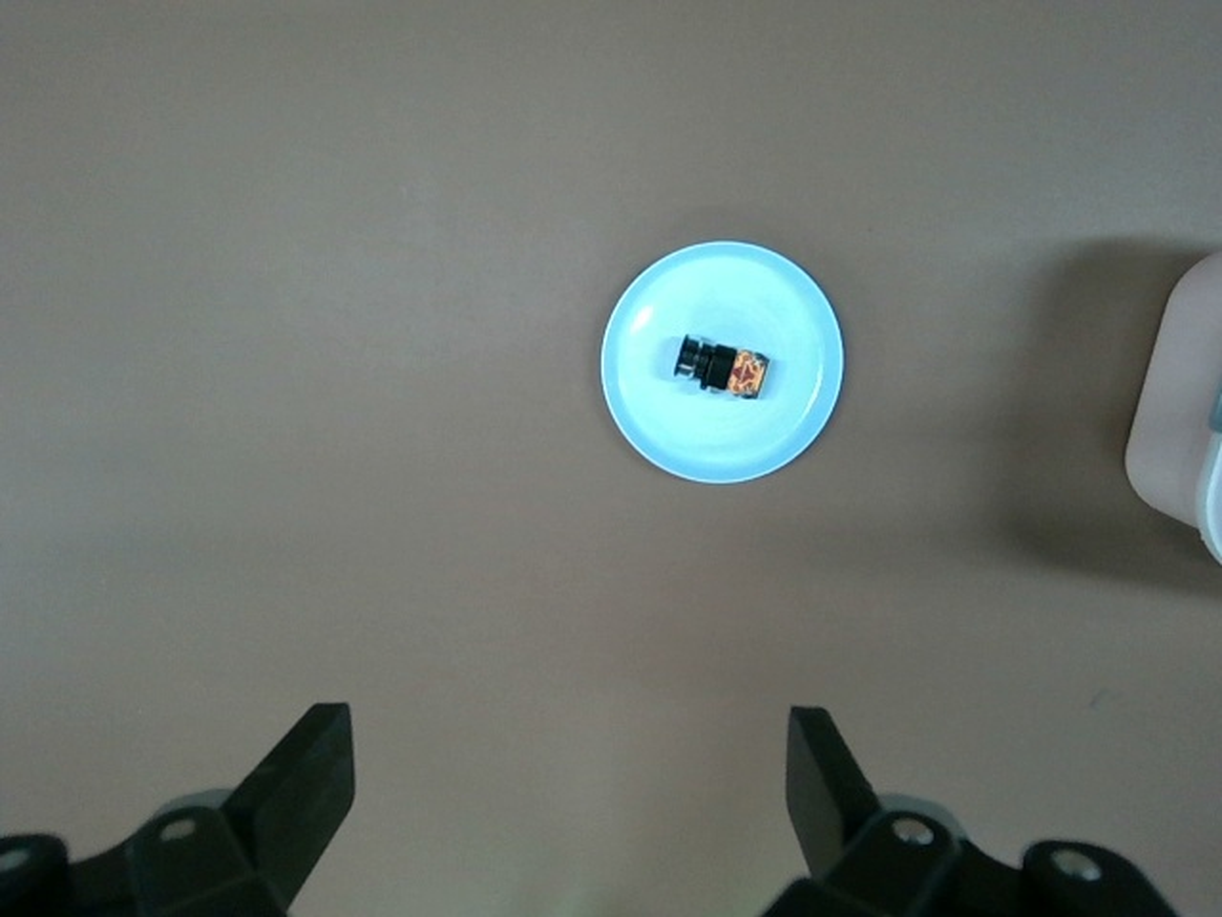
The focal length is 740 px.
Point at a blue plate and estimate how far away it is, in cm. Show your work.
Pixel: (736, 295)
Opposite edges: (636, 447), (808, 276)
Apparent size = √((808 − 636)² + (447 − 276)²) = 243 px
True size ≈ 18.6 cm
Distance = focal length × true size / apparent size = 740 × 18.6 / 243 = 56.6 cm
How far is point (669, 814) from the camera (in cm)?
66.1
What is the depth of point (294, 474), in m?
0.650
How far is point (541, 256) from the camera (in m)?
0.595
